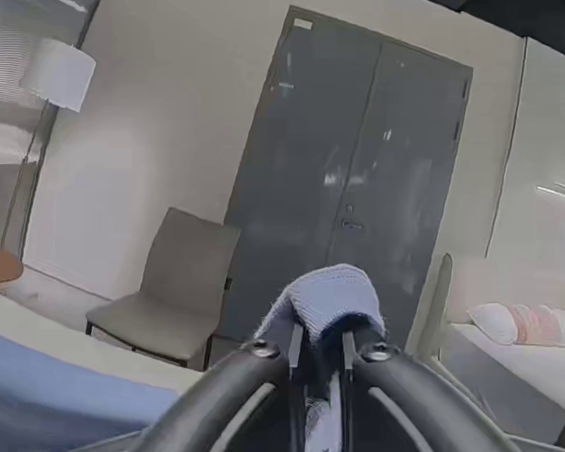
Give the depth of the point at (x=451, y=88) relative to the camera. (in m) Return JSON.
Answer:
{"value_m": 2.63}
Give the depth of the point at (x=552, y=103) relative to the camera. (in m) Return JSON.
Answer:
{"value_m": 2.65}
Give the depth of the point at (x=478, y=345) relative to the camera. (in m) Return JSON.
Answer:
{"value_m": 2.11}
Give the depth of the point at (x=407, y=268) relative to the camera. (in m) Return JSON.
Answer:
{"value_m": 2.75}
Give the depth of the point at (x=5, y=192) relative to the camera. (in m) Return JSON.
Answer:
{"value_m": 2.16}
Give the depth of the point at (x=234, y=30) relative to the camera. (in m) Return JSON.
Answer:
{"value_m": 2.51}
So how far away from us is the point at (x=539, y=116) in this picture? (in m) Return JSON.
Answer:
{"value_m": 2.65}
